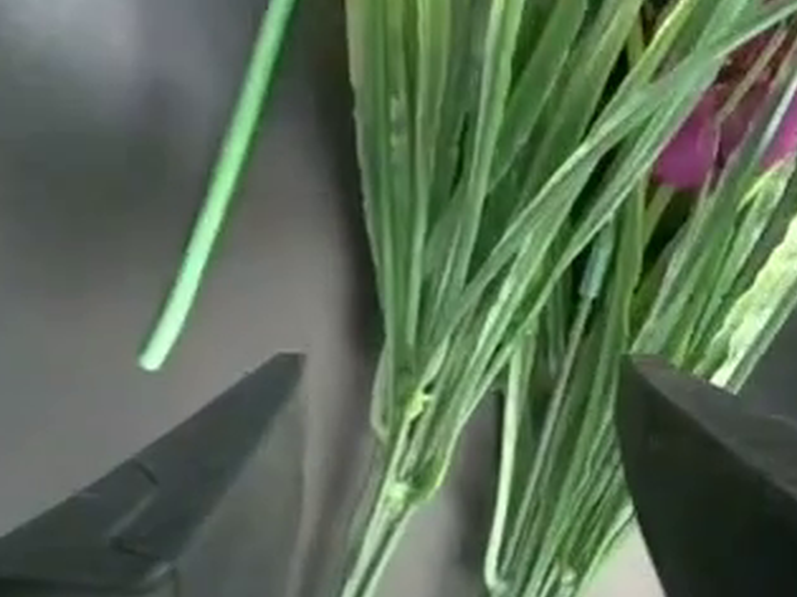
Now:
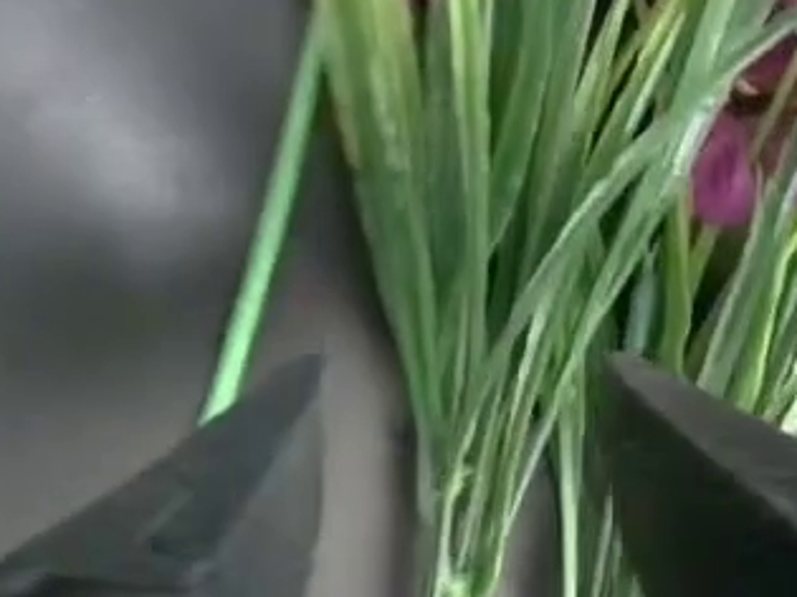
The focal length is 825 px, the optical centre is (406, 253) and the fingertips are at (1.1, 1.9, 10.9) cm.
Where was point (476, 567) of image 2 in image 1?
[418, 476]
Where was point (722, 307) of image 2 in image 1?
[668, 264]
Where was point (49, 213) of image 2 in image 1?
[36, 88]
